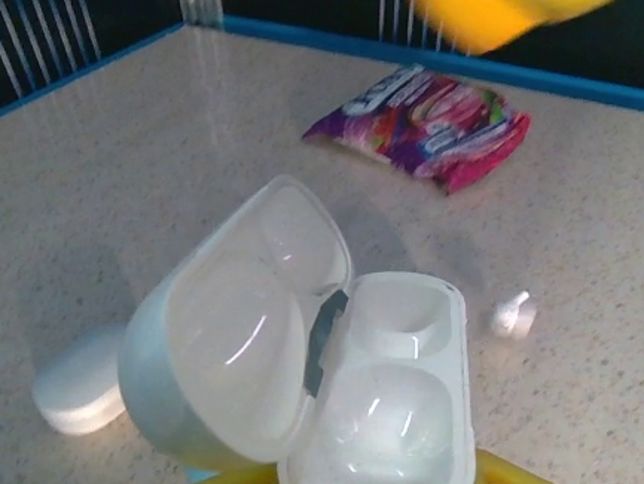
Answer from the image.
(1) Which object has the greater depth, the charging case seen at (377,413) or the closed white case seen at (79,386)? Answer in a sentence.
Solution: The closed white case is the farther one.
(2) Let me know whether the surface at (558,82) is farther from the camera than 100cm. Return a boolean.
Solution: False
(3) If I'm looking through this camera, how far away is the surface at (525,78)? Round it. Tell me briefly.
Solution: Maybe 63cm.
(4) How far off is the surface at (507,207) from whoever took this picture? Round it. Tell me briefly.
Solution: 42cm.
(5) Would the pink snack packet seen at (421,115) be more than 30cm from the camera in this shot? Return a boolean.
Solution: True
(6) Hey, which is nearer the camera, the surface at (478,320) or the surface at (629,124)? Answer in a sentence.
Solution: The surface at (478,320) is in front.
